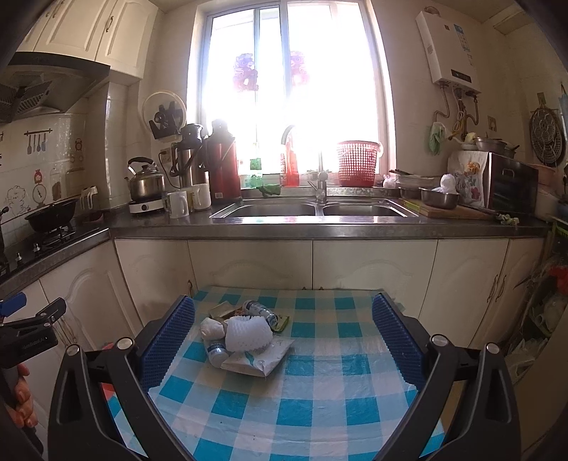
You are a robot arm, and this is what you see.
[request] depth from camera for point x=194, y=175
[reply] Somewhere near 38.6 inches.
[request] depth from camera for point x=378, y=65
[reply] Somewhere near 35.8 inches.
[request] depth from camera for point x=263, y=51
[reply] Somewhere near 39.3 inches.
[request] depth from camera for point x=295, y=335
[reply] Somewhere near 18.3 inches.
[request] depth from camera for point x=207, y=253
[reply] Somewhere near 26.5 inches.
